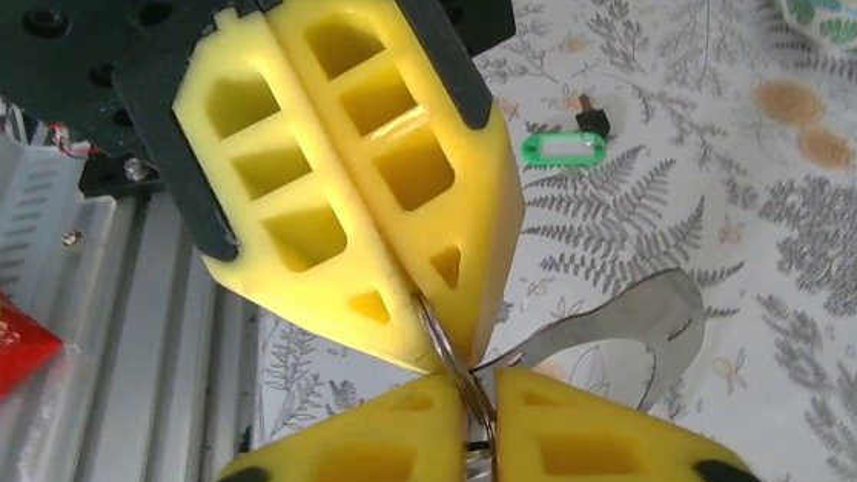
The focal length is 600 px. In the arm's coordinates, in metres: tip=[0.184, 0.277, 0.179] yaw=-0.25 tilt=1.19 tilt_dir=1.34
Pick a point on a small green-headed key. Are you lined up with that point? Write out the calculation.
Small green-headed key: pixel (559, 148)
Going straight down, the gripper lands: below the picture
Error right in the picture ~ 0.047 m
Error up in the picture ~ 0.209 m
Picture right, in the arm's axes = (cos(yaw), sin(yaw)) = (cos(-0.25), sin(-0.25)) = (0.969, -0.247)
Picture up, in the arm's axes = (-sin(yaw), cos(yaw)) = (0.247, 0.969)
Move = error right * picture right + error up * picture up = 0.047 * (0.969, -0.247) + 0.209 * (0.247, 0.969) = (0.097, 0.191) m
Target = tip + move = (0.184, 0.277) + (0.097, 0.191) = (0.281, 0.468) m
Length of the move = sqrt(0.097**2 + 0.191**2) = 0.214 m
Lined up (within 0.02 m)? 0.214 >= 0.02, so no
